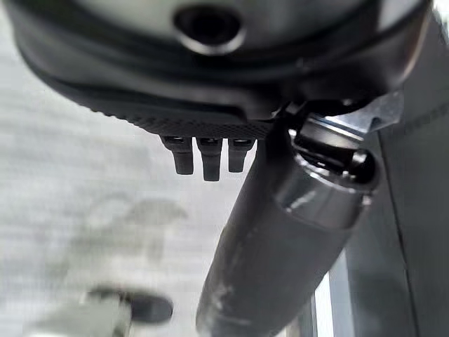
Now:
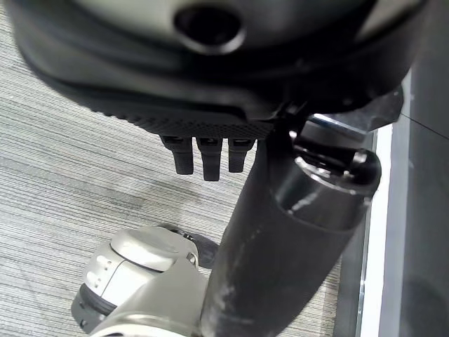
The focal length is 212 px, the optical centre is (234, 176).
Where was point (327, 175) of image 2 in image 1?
on the gripper
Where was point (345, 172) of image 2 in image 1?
on the gripper
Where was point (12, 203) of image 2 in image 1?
out of view
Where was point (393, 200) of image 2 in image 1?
hidden
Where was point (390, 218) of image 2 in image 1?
hidden
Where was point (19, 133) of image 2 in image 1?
out of view
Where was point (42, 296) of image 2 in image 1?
out of view
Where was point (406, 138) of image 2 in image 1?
hidden
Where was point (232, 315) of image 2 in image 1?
on the gripper
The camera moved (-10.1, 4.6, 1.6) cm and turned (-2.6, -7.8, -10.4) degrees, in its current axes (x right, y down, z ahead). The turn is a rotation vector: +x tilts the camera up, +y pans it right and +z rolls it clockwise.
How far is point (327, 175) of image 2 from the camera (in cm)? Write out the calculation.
Same point in image 1: it moves with the camera, so can't triangulate
Depth by eye ≈ 6.3 cm
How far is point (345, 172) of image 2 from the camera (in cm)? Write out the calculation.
Same point in image 1: it moves with the camera, so can't triangulate
Depth by eye ≈ 6.5 cm
